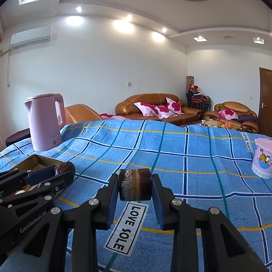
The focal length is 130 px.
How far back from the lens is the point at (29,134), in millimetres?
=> 1323
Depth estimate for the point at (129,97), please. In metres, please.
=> 2.791
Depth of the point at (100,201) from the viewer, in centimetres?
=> 7.5
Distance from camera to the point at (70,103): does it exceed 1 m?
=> yes
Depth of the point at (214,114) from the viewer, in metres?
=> 2.786
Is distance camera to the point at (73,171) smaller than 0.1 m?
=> no
